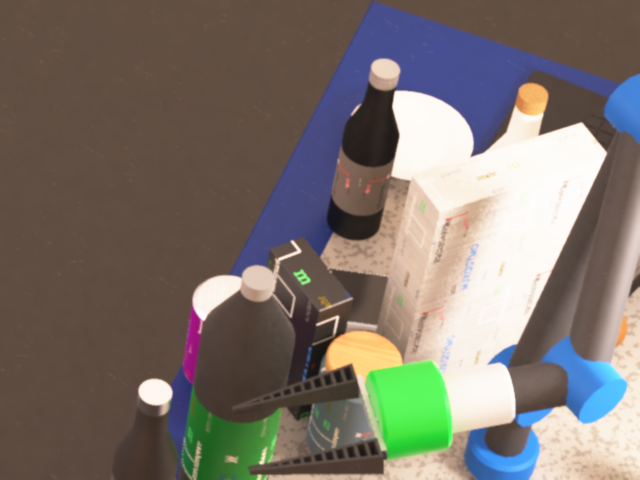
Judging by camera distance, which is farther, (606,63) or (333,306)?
(606,63)

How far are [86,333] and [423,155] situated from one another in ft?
2.724

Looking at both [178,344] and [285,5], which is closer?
[178,344]

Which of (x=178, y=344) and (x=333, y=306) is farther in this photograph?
(x=178, y=344)

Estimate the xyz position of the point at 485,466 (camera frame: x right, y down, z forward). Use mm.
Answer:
(167, 228, 2624)

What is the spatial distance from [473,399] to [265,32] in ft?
6.058

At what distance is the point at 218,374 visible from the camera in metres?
2.417

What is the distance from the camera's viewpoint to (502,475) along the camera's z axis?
2.625 meters

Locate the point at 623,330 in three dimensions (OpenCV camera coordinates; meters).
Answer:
(0.322, 0.096, 2.765)

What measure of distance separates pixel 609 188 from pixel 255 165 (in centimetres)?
157.7

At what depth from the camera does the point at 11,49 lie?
3.990m

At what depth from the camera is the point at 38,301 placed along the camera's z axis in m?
3.648

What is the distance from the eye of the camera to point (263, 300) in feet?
7.794

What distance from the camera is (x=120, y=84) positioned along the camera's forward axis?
3970 millimetres

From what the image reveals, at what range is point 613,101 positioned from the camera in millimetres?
2355

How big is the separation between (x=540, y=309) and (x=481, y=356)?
23.1 centimetres

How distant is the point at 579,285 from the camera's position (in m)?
2.466
